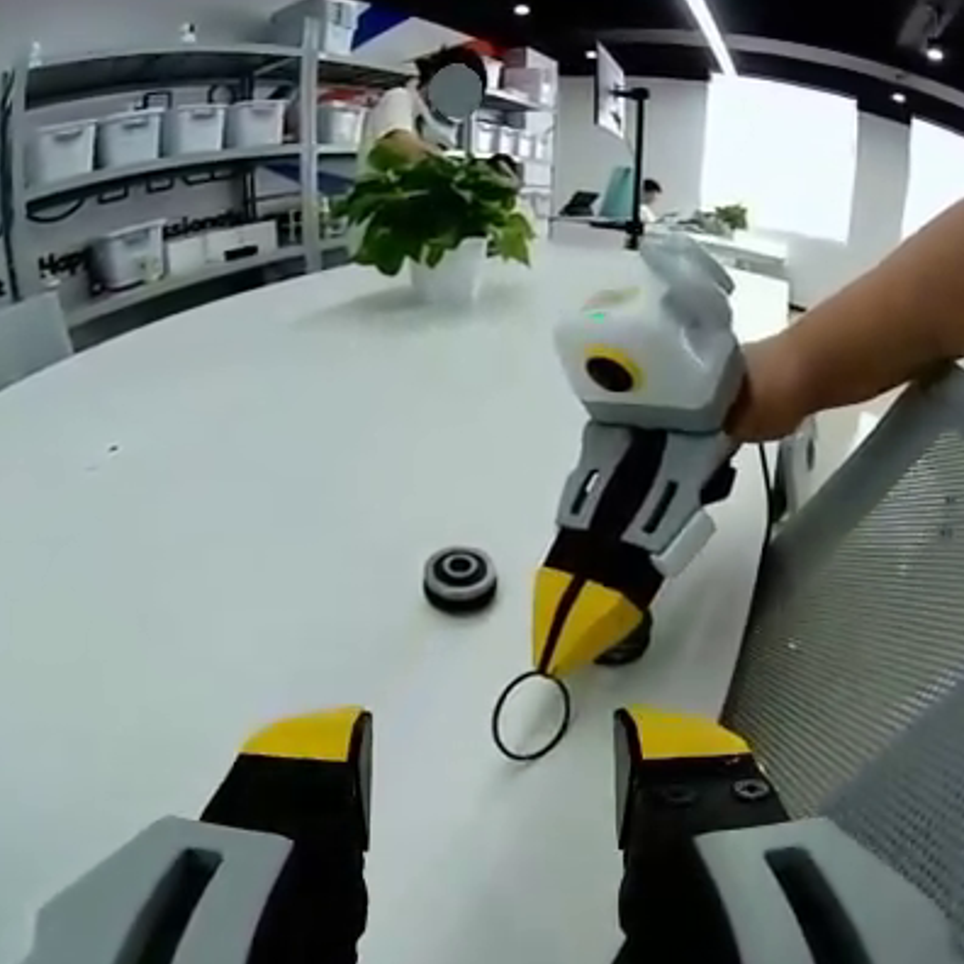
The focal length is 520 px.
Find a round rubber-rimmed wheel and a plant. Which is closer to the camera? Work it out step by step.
Round rubber-rimmed wheel: pixel (458, 573), depth: about 28.8 cm
Plant: pixel (419, 208), depth: about 78.4 cm
Depths: 28.8 < 78.4
Answer: round rubber-rimmed wheel
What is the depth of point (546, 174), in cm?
425.0
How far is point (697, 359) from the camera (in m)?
0.202
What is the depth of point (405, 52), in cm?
282.8
